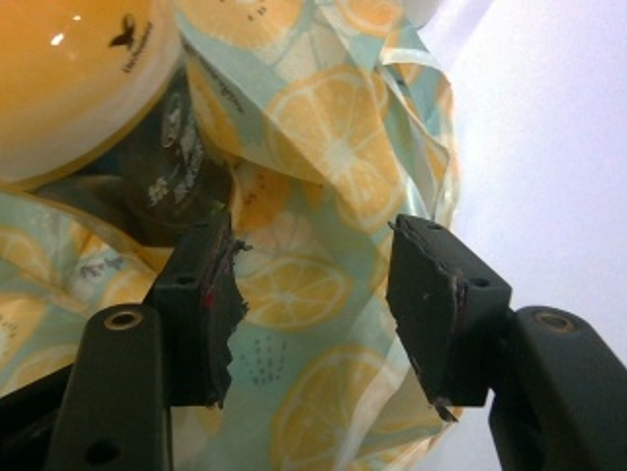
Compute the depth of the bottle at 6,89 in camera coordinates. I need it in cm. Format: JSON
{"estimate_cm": 6}
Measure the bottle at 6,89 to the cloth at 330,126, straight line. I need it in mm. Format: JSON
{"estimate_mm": 91}
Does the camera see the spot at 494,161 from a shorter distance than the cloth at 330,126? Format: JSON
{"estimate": false}
